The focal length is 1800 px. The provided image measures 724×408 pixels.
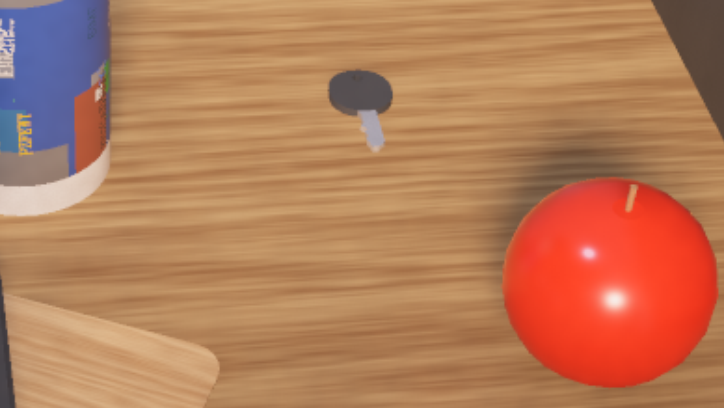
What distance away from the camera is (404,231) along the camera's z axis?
704mm

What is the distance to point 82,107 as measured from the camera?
2.202 feet

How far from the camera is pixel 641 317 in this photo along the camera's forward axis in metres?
0.61

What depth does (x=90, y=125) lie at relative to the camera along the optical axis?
68.1 centimetres

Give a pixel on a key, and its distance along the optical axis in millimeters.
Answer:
(362,101), 757 millimeters

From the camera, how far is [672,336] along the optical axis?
0.61 meters

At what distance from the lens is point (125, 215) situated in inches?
27.41
